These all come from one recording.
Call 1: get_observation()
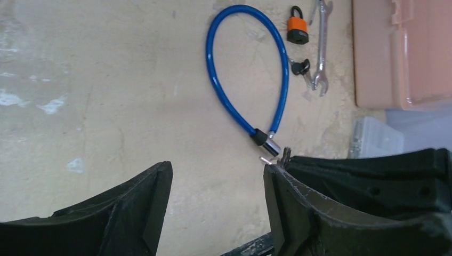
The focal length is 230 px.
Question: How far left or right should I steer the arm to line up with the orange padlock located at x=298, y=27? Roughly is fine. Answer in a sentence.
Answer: The left/right displacement of the orange padlock located at x=298, y=27 relative to the tool tip is 138 millimetres right.

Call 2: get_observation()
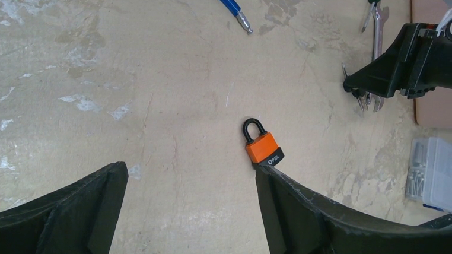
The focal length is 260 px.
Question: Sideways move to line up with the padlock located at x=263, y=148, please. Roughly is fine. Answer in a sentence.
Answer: The left-right offset of the padlock located at x=263, y=148 with respect to the end effector is 89 millimetres right.

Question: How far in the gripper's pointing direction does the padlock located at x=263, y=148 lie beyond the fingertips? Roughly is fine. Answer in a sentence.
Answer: The fingertips would come level with the padlock located at x=263, y=148 after a forward move of 129 millimetres.

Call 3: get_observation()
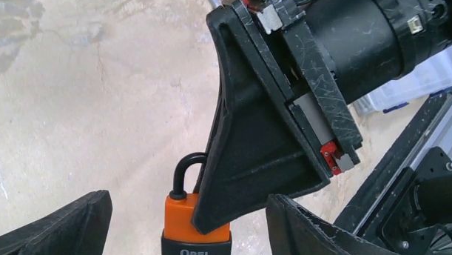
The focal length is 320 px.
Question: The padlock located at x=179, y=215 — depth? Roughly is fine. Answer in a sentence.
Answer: Looking through the camera, the padlock located at x=179, y=215 is about 196 millimetres away.

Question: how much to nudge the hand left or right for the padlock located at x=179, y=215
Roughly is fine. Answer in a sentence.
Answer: The left-right offset of the padlock located at x=179, y=215 with respect to the end effector is 8 millimetres left.

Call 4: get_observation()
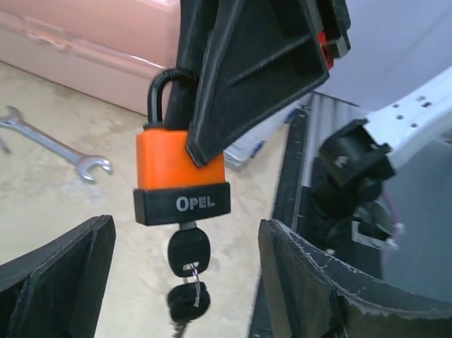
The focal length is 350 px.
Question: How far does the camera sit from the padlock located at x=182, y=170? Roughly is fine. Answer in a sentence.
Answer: The padlock located at x=182, y=170 lies at roughly 157 millimetres from the camera.

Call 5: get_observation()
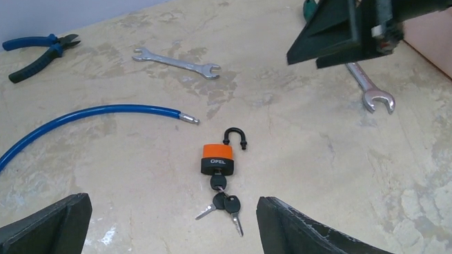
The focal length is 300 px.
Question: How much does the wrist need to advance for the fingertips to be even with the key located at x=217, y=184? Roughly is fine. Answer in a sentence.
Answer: The forward distance from the fingertips along the gripper's pointing direction to the key located at x=217, y=184 is 155 millimetres.

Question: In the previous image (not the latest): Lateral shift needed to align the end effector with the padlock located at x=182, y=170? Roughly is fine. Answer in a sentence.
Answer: The left-right offset of the padlock located at x=182, y=170 with respect to the end effector is 2 millimetres left.

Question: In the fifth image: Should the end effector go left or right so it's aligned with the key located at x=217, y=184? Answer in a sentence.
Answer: To bring the tool in line with the key located at x=217, y=184, nudge it right.

